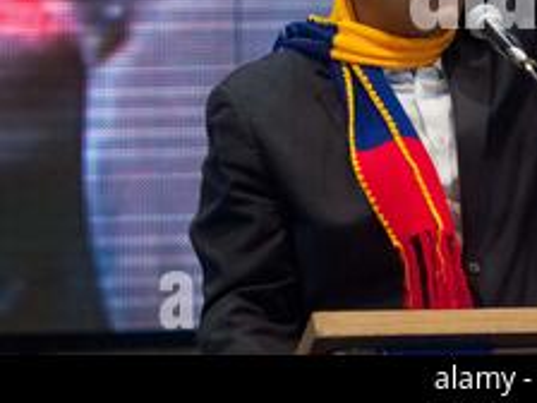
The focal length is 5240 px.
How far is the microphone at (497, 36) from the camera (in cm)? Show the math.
Opposite edges: (468, 12), (535, 63)
Real size across the line of sight ≈ 12.1 cm
Size in the image = √((535 − 468)² + (63 − 12)²) = 84 px
Distance from the camera = focal length × real size ÷ size in the image = 5240 × 12.1 ÷ 84 = 754.8 cm
